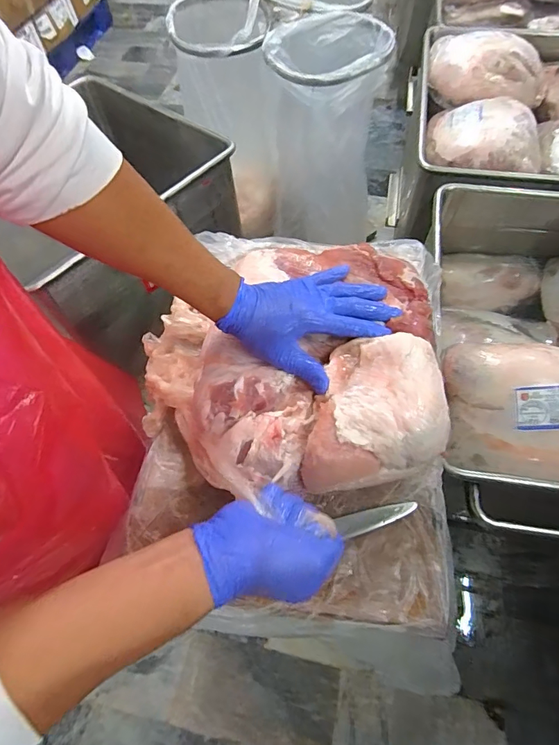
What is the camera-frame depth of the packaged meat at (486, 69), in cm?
116.9
